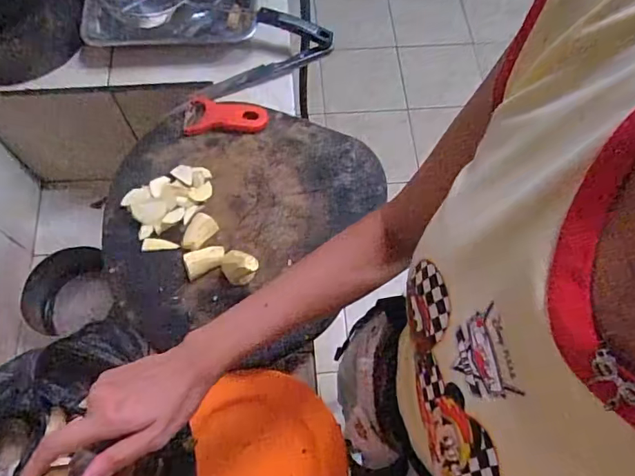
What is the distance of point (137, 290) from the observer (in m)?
0.59

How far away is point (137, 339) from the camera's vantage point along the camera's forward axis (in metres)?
0.57

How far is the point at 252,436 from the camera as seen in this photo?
0.57 metres

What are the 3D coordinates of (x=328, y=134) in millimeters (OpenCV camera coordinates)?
(15, -146, 692)

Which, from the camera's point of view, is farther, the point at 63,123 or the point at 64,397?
the point at 63,123

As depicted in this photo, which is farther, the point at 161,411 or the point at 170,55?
the point at 170,55

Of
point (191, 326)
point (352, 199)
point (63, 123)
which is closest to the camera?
point (191, 326)

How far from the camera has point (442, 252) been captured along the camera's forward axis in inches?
10.86

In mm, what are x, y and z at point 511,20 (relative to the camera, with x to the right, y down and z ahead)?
(729, -820, 1848)

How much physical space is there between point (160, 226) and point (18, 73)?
0.44 m

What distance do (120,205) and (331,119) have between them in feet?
3.82

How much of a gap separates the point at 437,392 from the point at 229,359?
19.2 centimetres

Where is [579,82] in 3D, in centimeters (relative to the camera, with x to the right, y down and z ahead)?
(12.2, -7.2, 22.8)

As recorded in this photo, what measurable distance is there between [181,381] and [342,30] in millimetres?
1721

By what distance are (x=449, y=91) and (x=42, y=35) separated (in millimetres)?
1473

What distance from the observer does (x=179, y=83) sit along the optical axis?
0.80m

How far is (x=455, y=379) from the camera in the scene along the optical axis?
10.14 inches

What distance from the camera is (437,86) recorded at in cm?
189.4

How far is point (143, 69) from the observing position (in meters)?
0.80

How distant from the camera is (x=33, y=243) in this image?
94.1 centimetres

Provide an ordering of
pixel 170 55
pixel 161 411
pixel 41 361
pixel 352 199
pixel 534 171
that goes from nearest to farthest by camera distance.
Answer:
pixel 534 171 → pixel 161 411 → pixel 41 361 → pixel 352 199 → pixel 170 55

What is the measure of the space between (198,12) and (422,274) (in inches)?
27.67

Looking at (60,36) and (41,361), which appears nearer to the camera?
(41,361)
